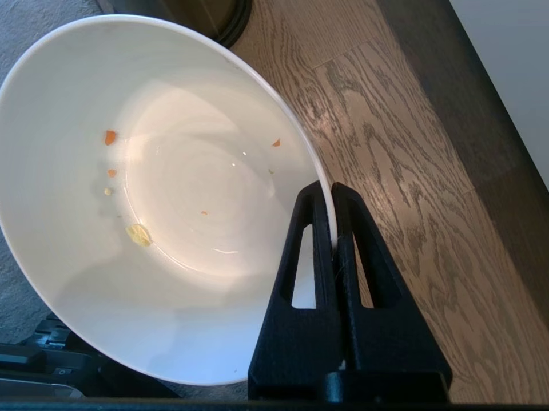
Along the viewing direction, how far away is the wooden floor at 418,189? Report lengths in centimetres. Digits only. 61.1
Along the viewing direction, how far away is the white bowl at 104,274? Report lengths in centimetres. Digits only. 17.3
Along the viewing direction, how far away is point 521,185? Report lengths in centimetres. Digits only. 60.3
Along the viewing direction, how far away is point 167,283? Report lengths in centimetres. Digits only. 18.4
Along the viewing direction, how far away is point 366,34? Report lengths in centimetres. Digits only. 61.9
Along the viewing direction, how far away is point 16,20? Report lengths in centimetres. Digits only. 64.6
